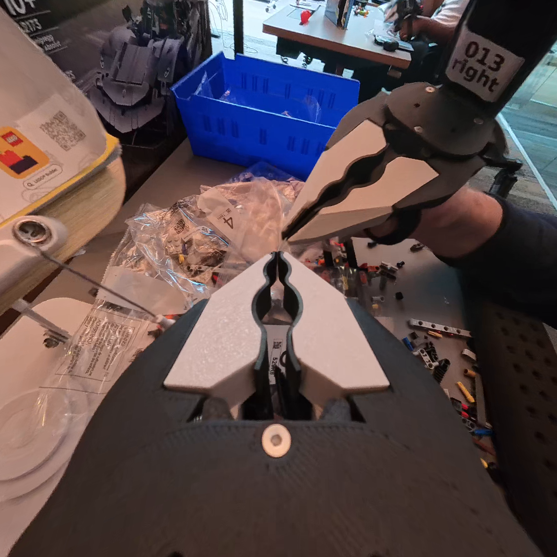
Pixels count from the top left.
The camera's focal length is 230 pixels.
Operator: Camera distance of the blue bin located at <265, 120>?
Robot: About 35.0cm.
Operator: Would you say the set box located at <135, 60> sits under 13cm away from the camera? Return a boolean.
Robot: False
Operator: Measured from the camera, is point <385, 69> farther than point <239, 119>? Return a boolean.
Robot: True
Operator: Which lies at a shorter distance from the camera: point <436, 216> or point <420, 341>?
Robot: Point <436, 216>.
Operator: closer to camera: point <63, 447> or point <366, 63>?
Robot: Point <63, 447>.
